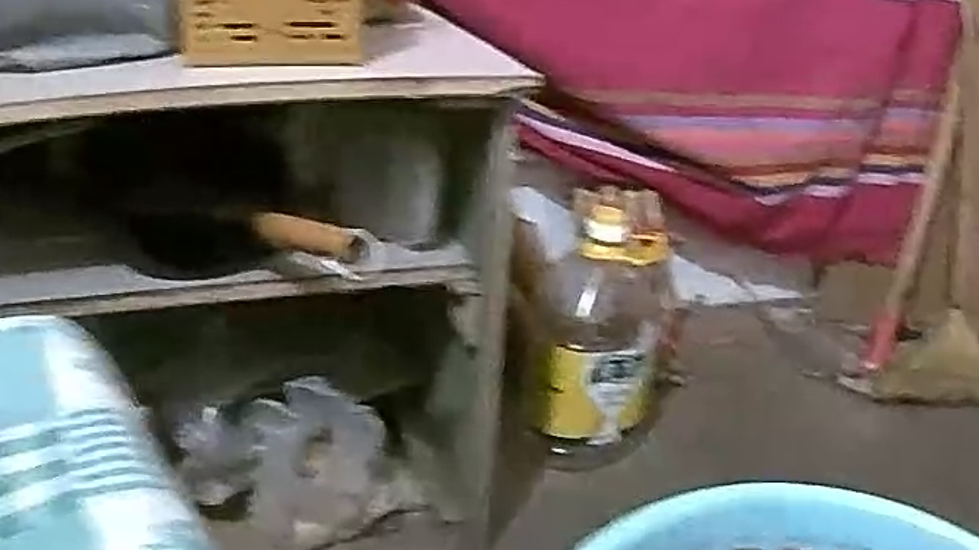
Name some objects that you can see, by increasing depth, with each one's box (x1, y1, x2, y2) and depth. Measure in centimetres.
1. clear plastic bag: [167, 402, 258, 510]; 96.6 cm
2. clear plastic bag: [245, 377, 418, 550]; 100.0 cm
3. cooking oil bottle: [532, 188, 673, 468]; 109.3 cm

